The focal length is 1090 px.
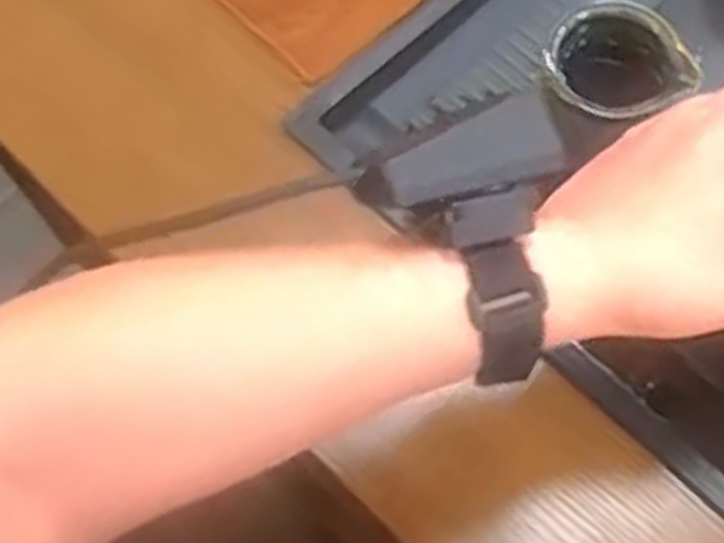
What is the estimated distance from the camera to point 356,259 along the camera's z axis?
37.1 cm

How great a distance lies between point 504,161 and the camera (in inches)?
14.60

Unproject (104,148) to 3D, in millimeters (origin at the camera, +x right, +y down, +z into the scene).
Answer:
(-132, -66, 598)

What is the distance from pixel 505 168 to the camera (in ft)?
1.219

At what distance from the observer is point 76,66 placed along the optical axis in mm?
613

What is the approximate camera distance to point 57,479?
12.63 inches

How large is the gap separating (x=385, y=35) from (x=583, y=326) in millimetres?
268

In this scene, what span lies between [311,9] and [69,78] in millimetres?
134

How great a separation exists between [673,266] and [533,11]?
10.33 inches

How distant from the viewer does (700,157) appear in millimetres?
391

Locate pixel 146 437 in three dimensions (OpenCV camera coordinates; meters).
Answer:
(-0.060, 0.047, 0.332)

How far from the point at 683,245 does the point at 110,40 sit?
36.1 cm

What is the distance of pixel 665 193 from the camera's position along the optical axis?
1.265ft

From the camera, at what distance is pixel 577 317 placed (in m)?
0.387

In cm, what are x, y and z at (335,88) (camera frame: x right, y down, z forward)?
(-1.2, -9.9, 59.2)

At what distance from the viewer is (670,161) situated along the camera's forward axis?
39.4 centimetres
